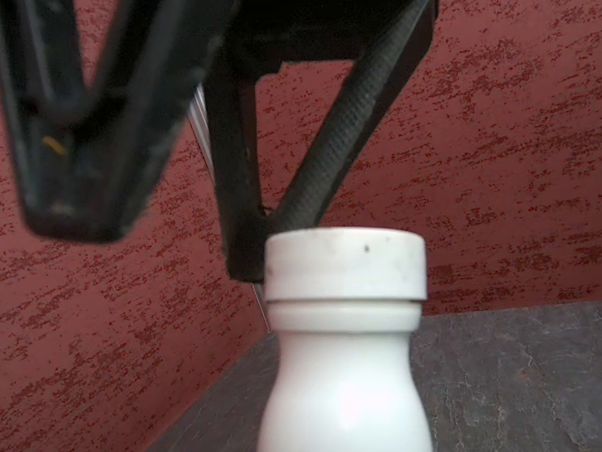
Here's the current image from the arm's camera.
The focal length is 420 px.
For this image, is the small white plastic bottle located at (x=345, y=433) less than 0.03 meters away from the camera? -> No
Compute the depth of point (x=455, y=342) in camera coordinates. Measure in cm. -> ~51.3 centimeters
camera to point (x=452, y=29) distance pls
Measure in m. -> ~0.543 meters
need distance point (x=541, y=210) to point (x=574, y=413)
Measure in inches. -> ~11.1 inches
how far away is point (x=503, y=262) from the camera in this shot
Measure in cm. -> ~59.2 centimeters
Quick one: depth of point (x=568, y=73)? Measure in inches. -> ~19.3 inches
